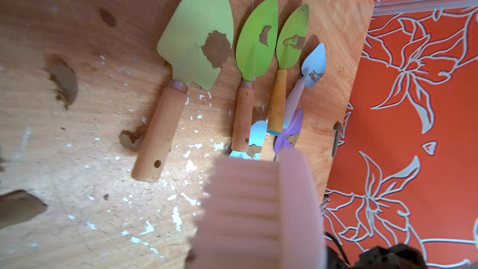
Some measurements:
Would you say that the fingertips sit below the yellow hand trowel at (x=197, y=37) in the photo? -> yes
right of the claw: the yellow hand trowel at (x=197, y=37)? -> no
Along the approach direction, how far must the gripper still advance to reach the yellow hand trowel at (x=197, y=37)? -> about 14.3 cm
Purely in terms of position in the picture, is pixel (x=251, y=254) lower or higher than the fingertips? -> lower
